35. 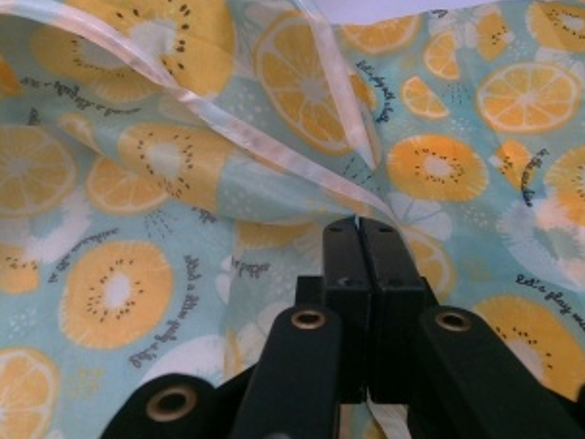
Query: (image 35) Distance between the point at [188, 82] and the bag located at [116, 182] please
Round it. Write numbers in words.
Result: seven centimetres
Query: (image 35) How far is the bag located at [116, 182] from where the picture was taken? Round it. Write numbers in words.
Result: twenty-one centimetres
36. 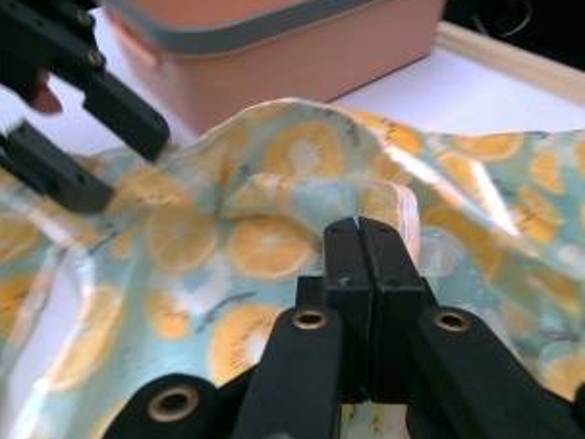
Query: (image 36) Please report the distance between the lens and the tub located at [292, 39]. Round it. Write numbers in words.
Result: twenty-seven centimetres
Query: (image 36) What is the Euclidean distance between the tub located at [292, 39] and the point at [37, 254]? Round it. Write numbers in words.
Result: twenty centimetres
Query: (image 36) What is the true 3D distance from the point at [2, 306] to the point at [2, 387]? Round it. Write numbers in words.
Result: four centimetres
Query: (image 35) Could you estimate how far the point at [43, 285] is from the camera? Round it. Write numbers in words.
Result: eighteen centimetres
